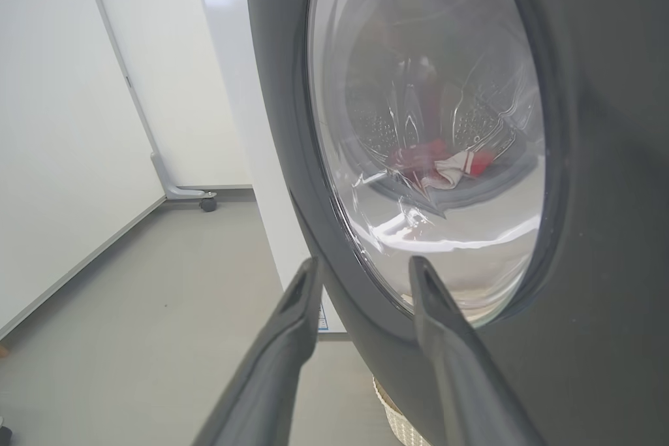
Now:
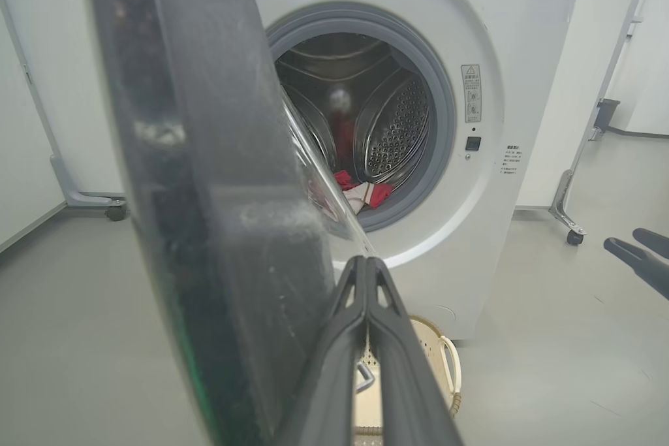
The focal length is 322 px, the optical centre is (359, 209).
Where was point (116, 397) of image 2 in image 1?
[217, 375]
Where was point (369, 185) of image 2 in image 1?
[469, 153]
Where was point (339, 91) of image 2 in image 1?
[425, 59]
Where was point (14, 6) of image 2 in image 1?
[111, 16]
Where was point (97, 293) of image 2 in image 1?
[196, 277]
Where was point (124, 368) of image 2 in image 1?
[224, 347]
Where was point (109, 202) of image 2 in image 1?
[202, 194]
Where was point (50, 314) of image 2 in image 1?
[157, 296]
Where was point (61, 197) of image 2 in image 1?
[161, 191]
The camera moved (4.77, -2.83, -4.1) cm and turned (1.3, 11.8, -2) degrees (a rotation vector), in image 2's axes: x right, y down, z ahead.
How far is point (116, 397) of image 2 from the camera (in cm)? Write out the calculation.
Same point in image 1: (217, 375)
Lens distortion: too large to triangulate
Estimated depth ~ 55.1 cm
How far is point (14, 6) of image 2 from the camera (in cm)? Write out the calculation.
Same point in image 1: (111, 16)
Lens distortion: too large to triangulate
Estimated depth ~ 76.7 cm
